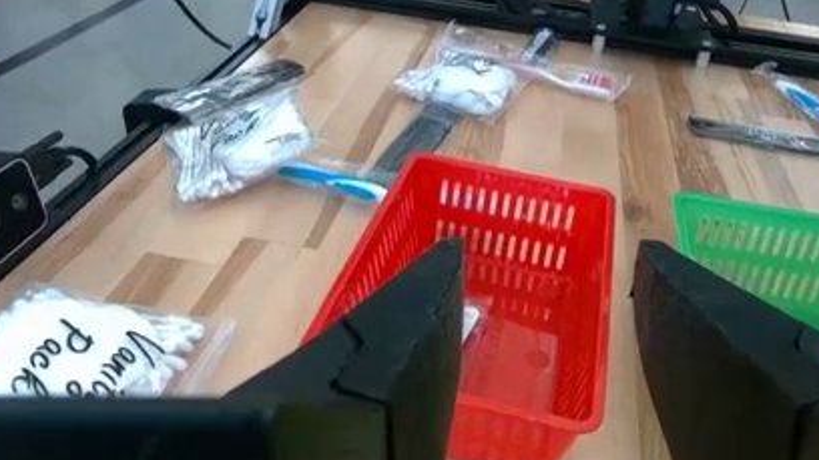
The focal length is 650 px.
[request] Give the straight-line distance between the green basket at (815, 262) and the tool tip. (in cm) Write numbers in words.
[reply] Thirty centimetres.
